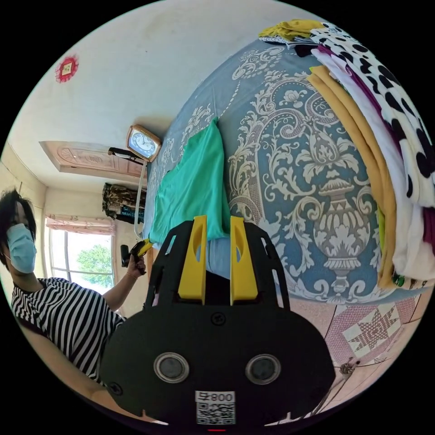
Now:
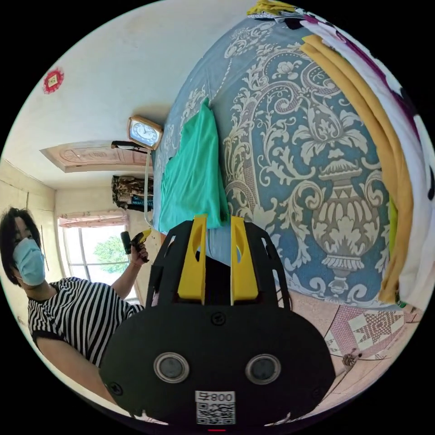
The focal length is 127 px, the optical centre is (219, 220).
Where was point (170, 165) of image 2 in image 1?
[168, 178]
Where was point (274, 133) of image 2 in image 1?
[279, 155]
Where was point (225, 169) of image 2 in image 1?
[229, 185]
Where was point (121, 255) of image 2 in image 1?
[104, 267]
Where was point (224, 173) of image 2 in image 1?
[228, 188]
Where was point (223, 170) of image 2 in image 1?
[227, 185]
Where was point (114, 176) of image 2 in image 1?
[106, 184]
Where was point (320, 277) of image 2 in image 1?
[323, 279]
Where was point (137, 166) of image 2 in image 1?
[130, 176]
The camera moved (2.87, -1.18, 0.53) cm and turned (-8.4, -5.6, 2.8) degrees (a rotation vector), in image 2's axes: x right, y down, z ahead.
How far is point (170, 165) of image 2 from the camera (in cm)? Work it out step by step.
Match in image 1: (168, 178)
Lens distortion: too large to triangulate
Estimated depth ≈ 52.4 cm
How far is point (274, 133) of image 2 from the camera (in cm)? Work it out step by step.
Match in image 1: (279, 155)
Lens distortion: too large to triangulate
Estimated depth ≈ 13.5 cm
